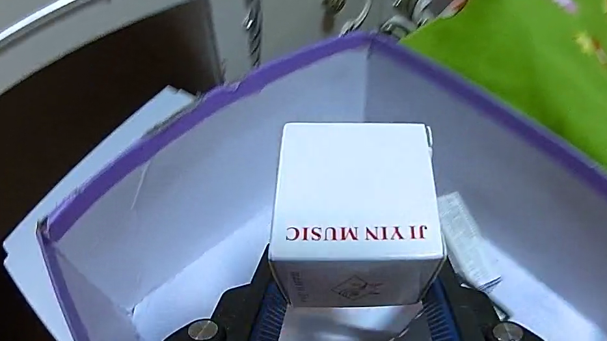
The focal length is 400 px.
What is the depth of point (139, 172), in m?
0.198
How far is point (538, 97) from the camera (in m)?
0.218
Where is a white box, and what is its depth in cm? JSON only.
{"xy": [357, 238], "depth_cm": 8.9}
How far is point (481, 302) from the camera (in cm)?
8.9
